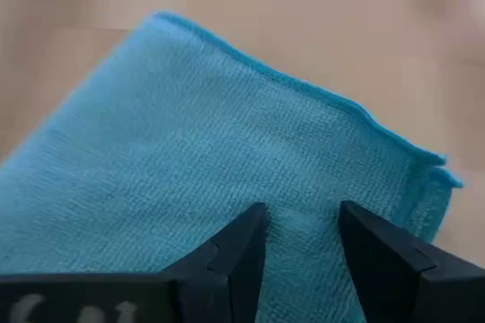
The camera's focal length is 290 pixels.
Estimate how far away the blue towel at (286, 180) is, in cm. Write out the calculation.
Physical size ≈ 16.5 cm
Edges: (31, 135), (445, 208)
Apparent size = sqrt((445 - 31)^2 + (208 - 135)^2) = 420 px
Depth = focal length * physical size / apparent size = 290 * 16.5 / 420 = 11.4 cm
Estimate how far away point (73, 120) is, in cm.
11.7
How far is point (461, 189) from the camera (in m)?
0.12
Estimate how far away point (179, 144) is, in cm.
11.7
